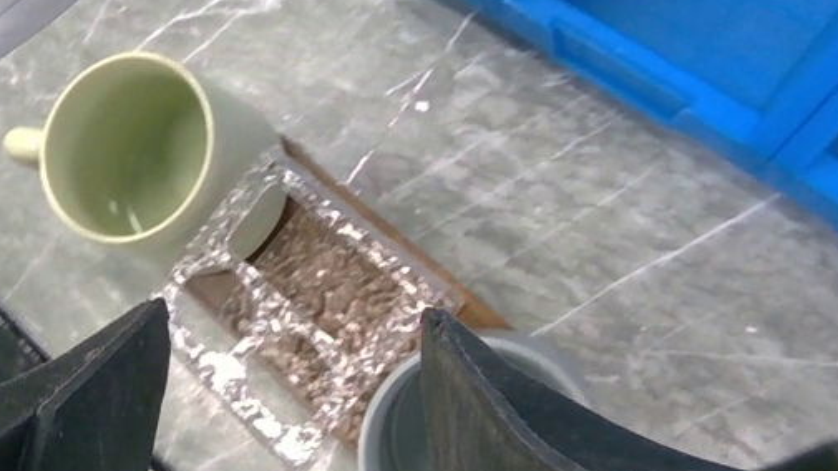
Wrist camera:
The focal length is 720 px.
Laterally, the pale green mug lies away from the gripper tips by 4 inches to the left.
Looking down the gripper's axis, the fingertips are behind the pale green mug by 8 inches.
